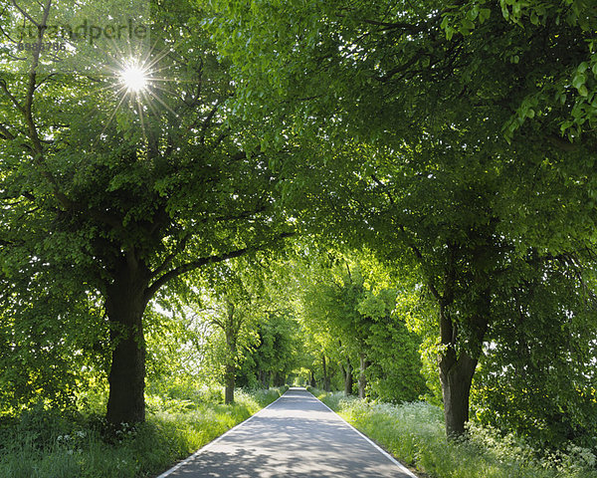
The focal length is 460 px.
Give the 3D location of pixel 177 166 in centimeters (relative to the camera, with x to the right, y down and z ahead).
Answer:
(-258, -154, 980)

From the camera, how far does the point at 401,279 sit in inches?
503

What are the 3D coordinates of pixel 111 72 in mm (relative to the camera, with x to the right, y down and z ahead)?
(-3562, -3182, 8773)

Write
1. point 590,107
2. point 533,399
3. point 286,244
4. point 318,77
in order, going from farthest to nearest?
point 286,244 → point 533,399 → point 318,77 → point 590,107

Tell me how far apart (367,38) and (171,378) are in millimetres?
13868

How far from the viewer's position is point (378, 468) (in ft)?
30.8

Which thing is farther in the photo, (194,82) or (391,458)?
(391,458)

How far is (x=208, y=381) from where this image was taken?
68.4 ft

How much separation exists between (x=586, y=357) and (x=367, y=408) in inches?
490

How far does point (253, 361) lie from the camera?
40312 millimetres

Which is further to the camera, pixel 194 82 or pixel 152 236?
pixel 152 236

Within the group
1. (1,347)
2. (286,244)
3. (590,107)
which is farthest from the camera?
(286,244)

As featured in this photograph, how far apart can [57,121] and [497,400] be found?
1204 cm

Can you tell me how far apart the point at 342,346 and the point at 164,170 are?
21.5m

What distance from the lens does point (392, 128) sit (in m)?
6.27

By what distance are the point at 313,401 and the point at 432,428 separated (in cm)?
3229

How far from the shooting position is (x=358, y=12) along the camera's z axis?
5289mm

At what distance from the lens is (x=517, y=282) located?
33.2 ft

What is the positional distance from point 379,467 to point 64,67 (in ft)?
32.6

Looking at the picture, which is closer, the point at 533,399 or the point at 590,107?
the point at 590,107

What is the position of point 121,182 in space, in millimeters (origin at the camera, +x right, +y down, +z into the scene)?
(-3564, -1134, 9273)

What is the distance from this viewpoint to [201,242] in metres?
11.3

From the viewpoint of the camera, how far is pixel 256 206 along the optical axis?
36.7 ft
